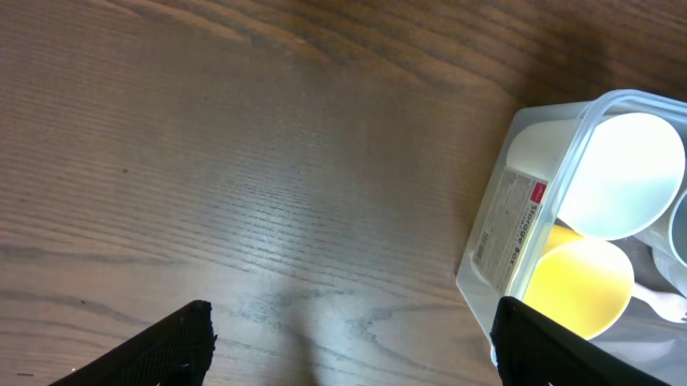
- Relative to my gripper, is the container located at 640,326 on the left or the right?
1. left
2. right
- 2.
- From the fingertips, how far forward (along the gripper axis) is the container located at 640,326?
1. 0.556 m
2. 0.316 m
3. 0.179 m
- 3.
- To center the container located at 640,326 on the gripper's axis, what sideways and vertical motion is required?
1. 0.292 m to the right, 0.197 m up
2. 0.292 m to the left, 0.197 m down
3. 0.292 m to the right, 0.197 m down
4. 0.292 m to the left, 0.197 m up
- 3.
